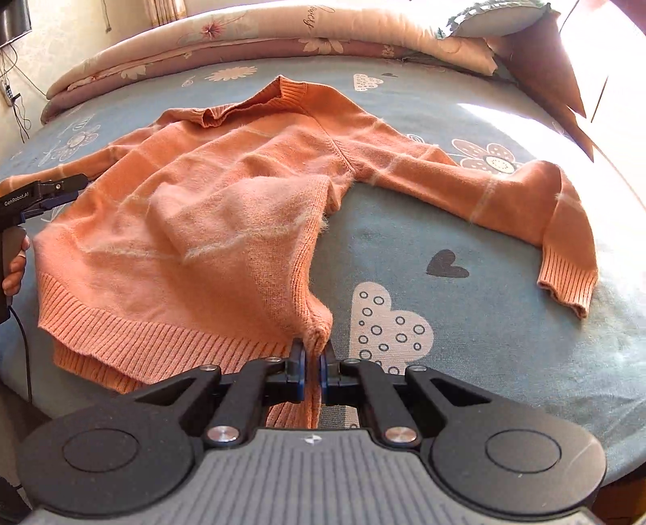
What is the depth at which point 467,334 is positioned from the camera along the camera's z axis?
226mm

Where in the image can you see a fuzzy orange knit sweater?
[210, 194]

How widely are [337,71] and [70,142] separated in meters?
0.757

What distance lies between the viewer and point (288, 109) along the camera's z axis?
43.7 centimetres

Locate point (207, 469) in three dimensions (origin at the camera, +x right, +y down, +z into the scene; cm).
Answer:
(-2.0, 3.6, 4.6)

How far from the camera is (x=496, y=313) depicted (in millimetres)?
232

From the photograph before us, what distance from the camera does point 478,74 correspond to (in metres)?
0.680

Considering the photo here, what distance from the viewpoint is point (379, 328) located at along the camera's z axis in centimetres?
23.8

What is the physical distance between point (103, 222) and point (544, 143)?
0.774 metres

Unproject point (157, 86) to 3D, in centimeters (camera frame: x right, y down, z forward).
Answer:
(-50.0, -61.8, 73.2)

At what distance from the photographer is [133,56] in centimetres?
77.1

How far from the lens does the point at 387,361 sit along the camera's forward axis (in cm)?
22.1

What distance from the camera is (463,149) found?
398mm

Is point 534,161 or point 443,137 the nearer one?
point 534,161

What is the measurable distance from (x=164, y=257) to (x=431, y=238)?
0.252 metres

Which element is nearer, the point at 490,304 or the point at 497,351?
the point at 497,351

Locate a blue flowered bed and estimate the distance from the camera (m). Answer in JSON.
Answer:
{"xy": [464, 323], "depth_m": 0.231}

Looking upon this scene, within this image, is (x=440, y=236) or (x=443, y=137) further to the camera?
(x=443, y=137)

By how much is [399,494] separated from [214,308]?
0.576 feet
